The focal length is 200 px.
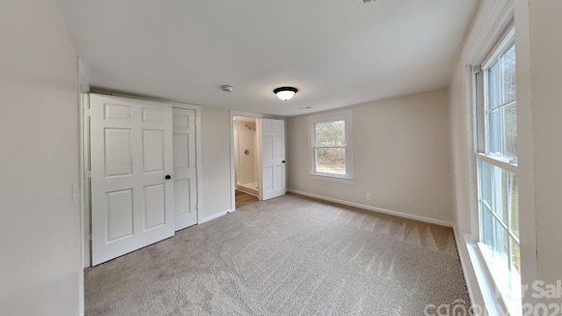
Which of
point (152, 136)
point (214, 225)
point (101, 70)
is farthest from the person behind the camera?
point (214, 225)

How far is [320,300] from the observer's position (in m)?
1.58

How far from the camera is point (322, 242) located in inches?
100

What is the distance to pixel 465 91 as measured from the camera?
161 cm

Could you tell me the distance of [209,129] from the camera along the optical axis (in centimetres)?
361

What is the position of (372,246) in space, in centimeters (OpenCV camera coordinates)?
(112, 108, 237)

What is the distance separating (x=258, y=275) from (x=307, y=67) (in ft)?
6.79

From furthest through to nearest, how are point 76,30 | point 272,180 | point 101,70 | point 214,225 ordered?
1. point 272,180
2. point 214,225
3. point 101,70
4. point 76,30

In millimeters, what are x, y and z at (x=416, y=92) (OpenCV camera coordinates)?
(2025, -971, 2979)

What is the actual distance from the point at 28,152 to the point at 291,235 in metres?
2.54

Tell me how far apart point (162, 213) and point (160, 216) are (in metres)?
0.06

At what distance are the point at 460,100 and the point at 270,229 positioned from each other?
2.69 metres

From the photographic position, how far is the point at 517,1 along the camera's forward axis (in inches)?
29.7

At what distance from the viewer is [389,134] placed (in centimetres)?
341

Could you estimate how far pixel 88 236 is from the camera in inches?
89.9

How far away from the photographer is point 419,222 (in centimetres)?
303

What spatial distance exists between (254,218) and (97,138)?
236 centimetres

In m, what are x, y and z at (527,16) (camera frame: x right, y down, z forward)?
(0.85, -0.48, 0.69)

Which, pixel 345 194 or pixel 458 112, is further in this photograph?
pixel 345 194

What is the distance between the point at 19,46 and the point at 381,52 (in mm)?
2054

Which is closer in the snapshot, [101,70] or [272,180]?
[101,70]

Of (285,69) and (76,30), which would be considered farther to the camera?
(285,69)

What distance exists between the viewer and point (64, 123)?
1232mm
